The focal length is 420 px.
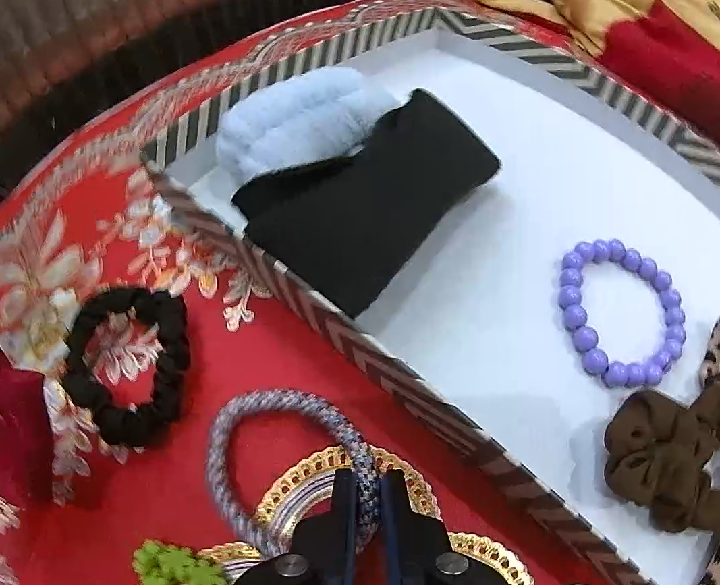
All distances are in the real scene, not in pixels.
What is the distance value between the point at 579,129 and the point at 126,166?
0.888ft

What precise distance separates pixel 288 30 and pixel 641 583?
409 mm

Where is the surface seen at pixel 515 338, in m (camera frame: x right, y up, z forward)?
(0.057, -0.015, 0.144)

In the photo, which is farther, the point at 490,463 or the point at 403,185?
the point at 403,185

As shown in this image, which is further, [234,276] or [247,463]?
[234,276]

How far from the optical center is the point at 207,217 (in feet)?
0.451

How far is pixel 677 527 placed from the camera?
0.093 meters

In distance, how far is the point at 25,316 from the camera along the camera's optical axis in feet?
0.547

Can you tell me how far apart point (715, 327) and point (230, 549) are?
0.723 feet

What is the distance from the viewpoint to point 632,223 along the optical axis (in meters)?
0.176

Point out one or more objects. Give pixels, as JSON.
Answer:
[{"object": "grey braided bracelet", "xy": [247, 438]}]

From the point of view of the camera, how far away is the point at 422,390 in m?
0.101

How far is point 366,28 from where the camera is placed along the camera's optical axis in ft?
0.714

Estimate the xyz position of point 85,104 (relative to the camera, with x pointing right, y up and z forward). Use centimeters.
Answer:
(-27.2, 20.9, 32.6)

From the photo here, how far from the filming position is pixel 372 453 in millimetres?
122

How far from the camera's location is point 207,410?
13.6 centimetres

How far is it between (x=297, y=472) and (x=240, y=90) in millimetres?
176

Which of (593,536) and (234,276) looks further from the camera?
(234,276)
